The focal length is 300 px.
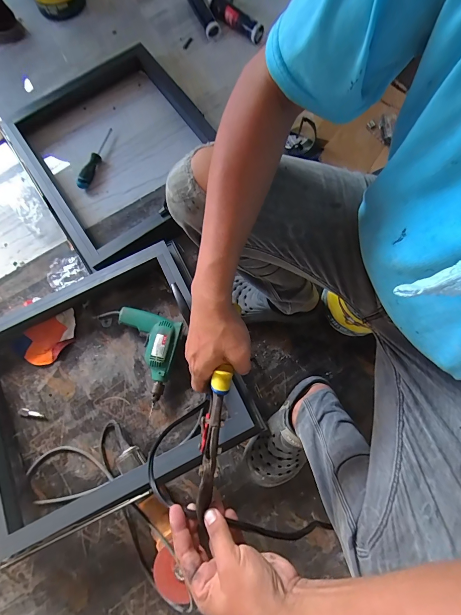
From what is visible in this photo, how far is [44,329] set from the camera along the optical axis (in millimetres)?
762

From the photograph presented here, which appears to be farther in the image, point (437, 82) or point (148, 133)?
point (148, 133)

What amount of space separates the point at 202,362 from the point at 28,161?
0.834 metres

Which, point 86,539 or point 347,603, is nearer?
point 347,603

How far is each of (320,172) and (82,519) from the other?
733 mm

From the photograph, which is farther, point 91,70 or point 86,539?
point 91,70

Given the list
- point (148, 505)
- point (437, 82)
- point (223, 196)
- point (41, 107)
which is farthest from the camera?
point (41, 107)

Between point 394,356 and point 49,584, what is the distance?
2.748ft

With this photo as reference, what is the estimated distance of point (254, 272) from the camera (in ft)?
1.796

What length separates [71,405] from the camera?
0.730 m

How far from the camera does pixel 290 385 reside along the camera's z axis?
742mm

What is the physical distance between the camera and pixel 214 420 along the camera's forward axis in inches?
13.38

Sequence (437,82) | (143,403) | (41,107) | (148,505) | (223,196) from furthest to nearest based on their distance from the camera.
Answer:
1. (41,107)
2. (143,403)
3. (148,505)
4. (223,196)
5. (437,82)

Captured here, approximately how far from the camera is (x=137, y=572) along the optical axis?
0.658 metres

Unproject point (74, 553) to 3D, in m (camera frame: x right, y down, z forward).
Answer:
(-0.338, 0.531, 0.656)

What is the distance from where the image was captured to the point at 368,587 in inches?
10.00

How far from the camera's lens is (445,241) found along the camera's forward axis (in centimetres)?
25.8

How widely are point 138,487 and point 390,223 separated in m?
0.619

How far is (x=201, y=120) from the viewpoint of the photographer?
915 mm

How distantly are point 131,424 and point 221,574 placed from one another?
510mm

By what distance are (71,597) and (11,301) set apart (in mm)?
692

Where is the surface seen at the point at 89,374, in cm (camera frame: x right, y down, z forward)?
(-34.7, 16.5, 74.9)

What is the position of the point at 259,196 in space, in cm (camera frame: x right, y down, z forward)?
(3.2, -12.3, 33.7)
